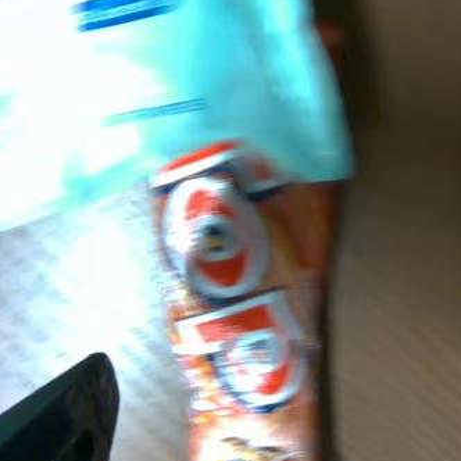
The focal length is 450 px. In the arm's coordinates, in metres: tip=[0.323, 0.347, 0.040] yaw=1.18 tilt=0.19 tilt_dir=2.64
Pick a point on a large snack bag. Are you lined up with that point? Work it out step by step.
Large snack bag: at (242, 220)
Going straight down, the gripper lands at: (293, 321)
Offset right in the image ≈ -0.013 m
Offset up in the image ≈ 0.028 m
Image right, in the arm's axes = (cos(yaw), sin(yaw)) = (cos(1.18), sin(1.18)) = (0.381, 0.925)
Image up, in the arm's axes = (-sin(yaw), cos(yaw)) = (-0.925, 0.381)
Move = offset right × image right + offset up × image up = -0.013 × (0.381, 0.925) + 0.028 × (-0.925, 0.381) = (-0.031, -0.001) m
New position = tip + move = (0.323, 0.347) + (-0.031, -0.001) = (0.292, 0.346) m
Length of the move = √((-0.031)² + (-0.001)²) = 0.031 m
Lined up (within 0.02 m)? 0.031 ≥ 0.02, so no
